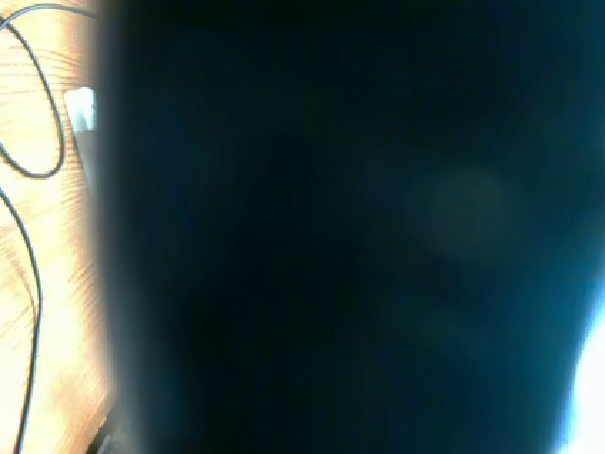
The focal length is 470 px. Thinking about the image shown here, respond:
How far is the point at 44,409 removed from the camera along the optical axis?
46.9 centimetres

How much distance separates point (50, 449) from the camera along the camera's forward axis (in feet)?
1.543

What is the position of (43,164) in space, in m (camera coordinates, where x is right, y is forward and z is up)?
(-0.313, 0.536, 0.075)

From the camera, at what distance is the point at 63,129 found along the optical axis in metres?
0.596

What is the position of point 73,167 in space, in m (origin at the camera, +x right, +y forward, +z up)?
(-0.313, 0.610, 0.081)

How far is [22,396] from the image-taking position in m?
0.436

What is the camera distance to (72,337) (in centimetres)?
54.5

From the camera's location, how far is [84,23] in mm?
710

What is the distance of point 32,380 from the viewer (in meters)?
0.457

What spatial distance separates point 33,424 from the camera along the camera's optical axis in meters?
0.447

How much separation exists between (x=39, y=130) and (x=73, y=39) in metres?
0.207

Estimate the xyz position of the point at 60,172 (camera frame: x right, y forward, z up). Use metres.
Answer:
(-0.311, 0.573, 0.071)

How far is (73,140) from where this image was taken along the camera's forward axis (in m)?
0.618

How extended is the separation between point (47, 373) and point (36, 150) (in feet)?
0.845

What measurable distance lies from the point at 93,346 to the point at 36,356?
5.02 inches
